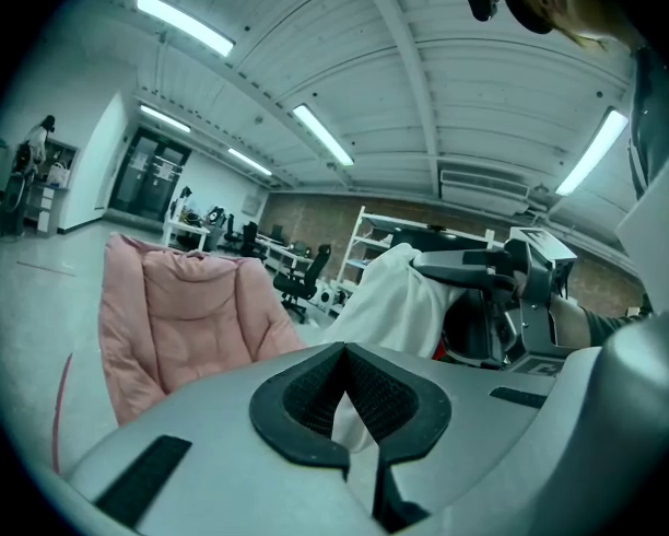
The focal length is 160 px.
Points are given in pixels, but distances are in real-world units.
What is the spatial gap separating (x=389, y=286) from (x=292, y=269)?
2.464 metres

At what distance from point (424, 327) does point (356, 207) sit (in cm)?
375.9

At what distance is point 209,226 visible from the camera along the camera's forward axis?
7.650 ft

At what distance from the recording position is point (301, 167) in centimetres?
381.4

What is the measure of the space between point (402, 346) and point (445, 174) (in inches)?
107.11

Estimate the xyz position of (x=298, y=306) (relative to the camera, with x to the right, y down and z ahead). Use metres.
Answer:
(-0.535, 0.585, 2.440)

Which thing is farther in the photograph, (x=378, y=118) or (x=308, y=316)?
(x=308, y=316)

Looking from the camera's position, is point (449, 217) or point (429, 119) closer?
point (429, 119)

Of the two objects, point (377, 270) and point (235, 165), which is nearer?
point (377, 270)

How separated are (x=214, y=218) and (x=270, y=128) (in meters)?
1.954

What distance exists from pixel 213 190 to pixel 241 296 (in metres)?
5.157

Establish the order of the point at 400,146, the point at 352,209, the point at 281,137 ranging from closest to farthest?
the point at 400,146 → the point at 281,137 → the point at 352,209

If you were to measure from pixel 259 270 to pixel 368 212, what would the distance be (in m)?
3.120

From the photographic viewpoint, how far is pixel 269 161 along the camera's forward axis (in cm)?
382.9

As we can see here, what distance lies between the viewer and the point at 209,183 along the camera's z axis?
3793 mm

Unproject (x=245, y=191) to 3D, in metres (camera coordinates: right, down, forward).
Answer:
(-2.866, -2.407, 4.676)

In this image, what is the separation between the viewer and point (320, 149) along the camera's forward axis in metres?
2.723

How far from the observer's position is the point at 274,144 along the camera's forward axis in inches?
118.54

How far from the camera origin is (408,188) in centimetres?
295.2

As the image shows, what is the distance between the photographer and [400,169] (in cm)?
257.1

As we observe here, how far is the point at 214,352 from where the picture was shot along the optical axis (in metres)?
0.485

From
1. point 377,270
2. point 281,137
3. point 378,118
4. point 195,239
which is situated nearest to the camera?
point 377,270

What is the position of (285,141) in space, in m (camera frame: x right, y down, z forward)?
(-1.018, -2.563, 2.816)
